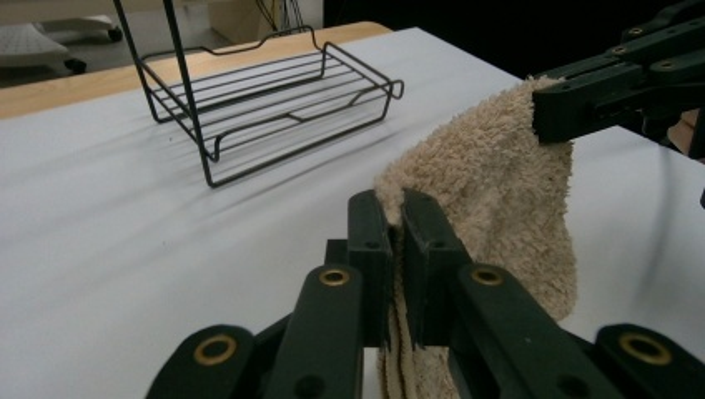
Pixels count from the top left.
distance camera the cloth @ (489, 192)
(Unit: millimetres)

About 142 mm.

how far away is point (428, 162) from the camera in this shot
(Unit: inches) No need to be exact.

It's 5 in away.

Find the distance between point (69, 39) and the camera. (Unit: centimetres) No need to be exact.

I'd estimate 164 cm.

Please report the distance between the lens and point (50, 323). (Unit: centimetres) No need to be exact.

20 cm, roughly.

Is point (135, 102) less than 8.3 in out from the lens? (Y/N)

N

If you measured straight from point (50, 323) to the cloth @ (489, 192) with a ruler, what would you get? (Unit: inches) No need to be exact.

It's about 9 in.

